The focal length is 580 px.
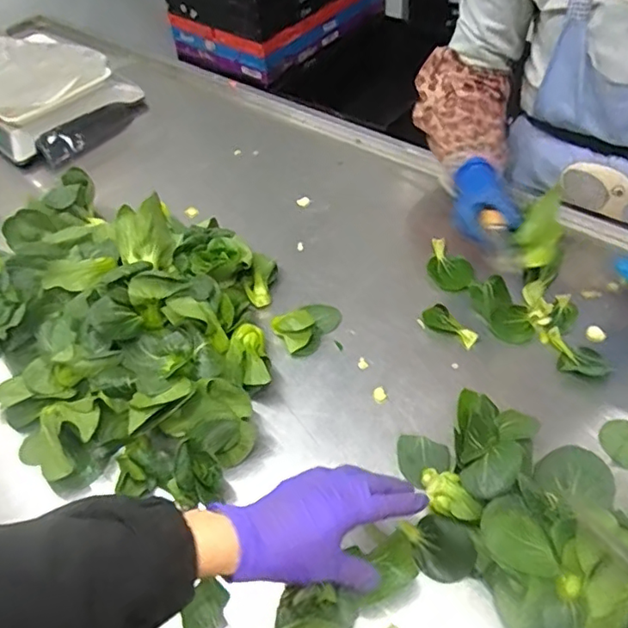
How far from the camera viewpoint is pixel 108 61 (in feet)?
3.476

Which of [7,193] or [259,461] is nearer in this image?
[259,461]

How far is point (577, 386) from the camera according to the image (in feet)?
2.179

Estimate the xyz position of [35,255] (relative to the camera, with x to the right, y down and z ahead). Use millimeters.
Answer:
(-374, -79, 777)

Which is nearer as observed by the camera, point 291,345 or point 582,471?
point 582,471

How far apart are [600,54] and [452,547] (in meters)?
0.567

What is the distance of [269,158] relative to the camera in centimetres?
100.3

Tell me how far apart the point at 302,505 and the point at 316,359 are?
0.909 ft

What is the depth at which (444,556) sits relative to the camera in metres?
0.547

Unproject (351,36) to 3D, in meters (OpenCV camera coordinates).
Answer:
(0.116, -0.862, 1.797)

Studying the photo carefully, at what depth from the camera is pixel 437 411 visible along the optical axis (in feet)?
2.143

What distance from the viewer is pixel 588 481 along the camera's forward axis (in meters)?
0.587

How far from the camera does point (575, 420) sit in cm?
63.6

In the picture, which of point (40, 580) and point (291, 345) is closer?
point (40, 580)

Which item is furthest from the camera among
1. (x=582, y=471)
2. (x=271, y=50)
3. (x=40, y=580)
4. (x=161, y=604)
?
(x=271, y=50)

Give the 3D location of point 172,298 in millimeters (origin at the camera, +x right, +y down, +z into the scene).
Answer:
(-167, -19, 684)

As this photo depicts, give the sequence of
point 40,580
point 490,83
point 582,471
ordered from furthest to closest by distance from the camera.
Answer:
1. point 490,83
2. point 582,471
3. point 40,580

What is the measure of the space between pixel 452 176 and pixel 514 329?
207 mm

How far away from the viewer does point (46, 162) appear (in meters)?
1.028

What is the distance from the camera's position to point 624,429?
0.615 meters

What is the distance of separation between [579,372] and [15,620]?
0.595 metres

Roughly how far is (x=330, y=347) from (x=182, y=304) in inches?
7.45

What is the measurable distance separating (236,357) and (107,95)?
635 millimetres
